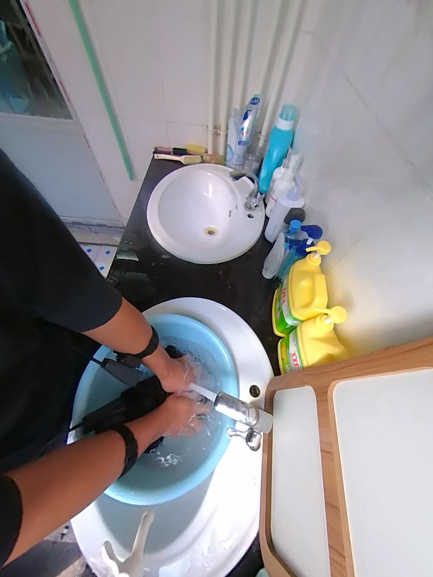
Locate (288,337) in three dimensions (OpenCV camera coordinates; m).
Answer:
(0.174, 0.118, 0.497)

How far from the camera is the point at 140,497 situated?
35.9 cm

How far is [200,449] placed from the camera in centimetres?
44.7

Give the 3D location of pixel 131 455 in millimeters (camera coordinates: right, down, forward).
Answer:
(-139, 274, 337)

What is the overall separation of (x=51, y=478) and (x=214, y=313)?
1.369 feet

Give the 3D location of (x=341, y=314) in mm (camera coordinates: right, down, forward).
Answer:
(209, 44, 343)

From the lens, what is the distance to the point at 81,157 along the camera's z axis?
1211mm

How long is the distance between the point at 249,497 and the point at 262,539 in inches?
2.29

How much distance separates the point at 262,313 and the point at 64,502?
517 millimetres

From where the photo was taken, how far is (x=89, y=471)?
0.27 metres

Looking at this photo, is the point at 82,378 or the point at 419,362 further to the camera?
the point at 82,378

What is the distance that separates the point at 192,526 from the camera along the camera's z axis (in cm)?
39.4

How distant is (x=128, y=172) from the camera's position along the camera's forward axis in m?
1.14

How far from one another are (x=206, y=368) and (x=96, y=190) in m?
1.45

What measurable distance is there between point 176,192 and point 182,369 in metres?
0.78

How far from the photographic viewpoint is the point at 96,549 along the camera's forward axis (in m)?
0.35

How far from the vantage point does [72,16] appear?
67.1 cm

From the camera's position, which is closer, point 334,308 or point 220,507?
point 334,308

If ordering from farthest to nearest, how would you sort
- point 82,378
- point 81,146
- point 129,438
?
point 81,146
point 82,378
point 129,438

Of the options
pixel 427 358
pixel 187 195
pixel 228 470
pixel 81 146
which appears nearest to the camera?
pixel 427 358

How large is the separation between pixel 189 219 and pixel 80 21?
2.306ft

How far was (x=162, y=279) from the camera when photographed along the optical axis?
0.65 metres

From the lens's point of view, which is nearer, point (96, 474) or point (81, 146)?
point (96, 474)
